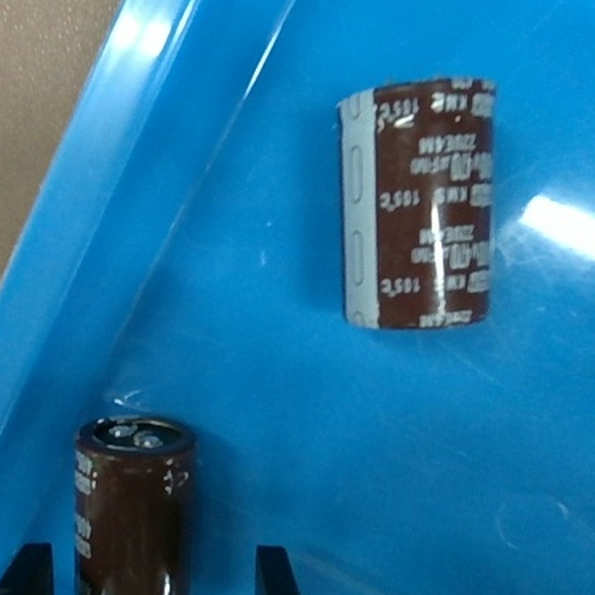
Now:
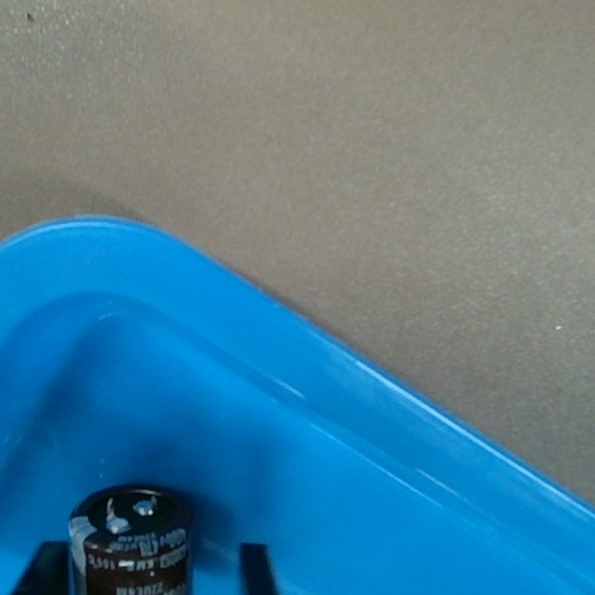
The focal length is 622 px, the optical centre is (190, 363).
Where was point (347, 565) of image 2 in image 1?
out of view
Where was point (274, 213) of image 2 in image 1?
out of view
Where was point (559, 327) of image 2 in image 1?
out of view
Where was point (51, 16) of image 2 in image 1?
out of view
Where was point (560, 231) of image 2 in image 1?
out of view
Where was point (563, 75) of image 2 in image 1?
out of view
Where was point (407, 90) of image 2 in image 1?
out of view
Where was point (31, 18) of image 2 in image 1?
out of view
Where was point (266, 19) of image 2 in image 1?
out of view
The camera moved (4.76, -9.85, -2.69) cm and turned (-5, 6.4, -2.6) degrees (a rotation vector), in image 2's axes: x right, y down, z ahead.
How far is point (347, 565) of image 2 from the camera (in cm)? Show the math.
Same point in image 1: out of view, so can't triangulate
Depth ≈ 16.6 cm
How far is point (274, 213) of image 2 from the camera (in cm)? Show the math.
Same point in image 1: out of view, so can't triangulate
Depth ≈ 14.2 cm
